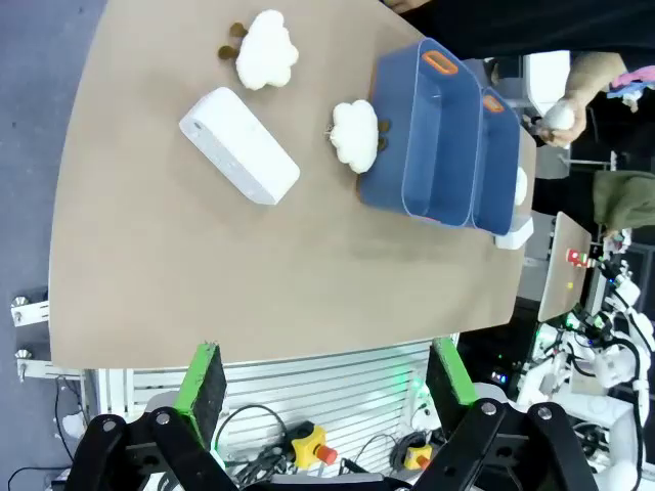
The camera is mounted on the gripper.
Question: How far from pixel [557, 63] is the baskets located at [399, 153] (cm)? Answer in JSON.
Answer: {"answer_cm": 130.8}

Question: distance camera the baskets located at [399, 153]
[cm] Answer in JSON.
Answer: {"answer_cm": 49.1}

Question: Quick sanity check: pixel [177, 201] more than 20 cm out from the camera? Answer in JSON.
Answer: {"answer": true}

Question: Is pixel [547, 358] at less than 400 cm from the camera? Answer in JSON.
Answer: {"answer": true}

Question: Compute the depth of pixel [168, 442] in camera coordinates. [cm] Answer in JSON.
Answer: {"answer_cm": 8.2}

